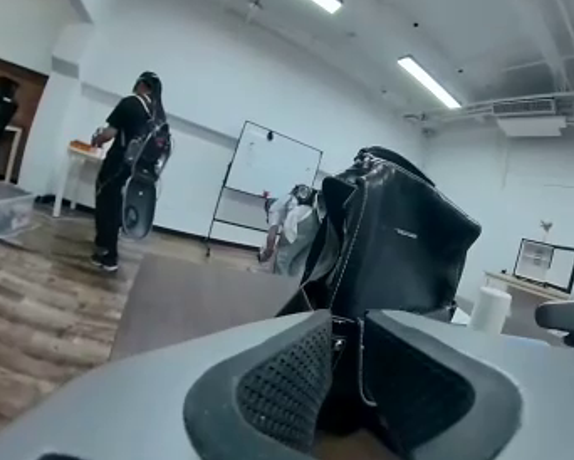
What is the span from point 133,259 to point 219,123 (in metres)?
1.945

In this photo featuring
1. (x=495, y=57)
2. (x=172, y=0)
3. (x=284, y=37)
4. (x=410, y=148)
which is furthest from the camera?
(x=410, y=148)

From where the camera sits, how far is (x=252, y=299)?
1.998 feet

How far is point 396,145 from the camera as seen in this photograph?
4317mm

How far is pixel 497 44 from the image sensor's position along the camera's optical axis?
1831 millimetres

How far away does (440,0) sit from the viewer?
1694 mm

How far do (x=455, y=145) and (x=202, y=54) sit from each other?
4552 mm

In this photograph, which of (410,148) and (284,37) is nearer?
(284,37)

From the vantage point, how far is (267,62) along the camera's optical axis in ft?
10.360

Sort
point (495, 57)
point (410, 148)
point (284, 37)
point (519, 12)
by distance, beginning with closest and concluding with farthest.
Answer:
1. point (519, 12)
2. point (495, 57)
3. point (284, 37)
4. point (410, 148)

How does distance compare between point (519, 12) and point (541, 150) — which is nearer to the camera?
point (519, 12)

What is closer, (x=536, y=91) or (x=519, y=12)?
(x=519, y=12)

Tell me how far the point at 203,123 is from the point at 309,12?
202.8 centimetres

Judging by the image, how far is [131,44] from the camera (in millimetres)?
2517

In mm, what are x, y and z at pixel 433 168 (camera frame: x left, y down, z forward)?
(-2869, -1162, 4311)

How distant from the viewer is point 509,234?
117.18 inches

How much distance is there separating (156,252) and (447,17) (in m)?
4.199

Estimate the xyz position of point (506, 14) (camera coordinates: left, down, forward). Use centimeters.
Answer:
(-218.6, -222.1, 138.7)

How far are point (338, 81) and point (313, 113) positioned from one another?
74.5 centimetres

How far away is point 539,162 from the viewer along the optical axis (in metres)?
2.547

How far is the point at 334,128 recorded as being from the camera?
3.778 m

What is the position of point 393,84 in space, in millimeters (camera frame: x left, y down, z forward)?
(-1732, -2451, 3546)

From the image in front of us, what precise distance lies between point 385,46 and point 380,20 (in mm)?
480
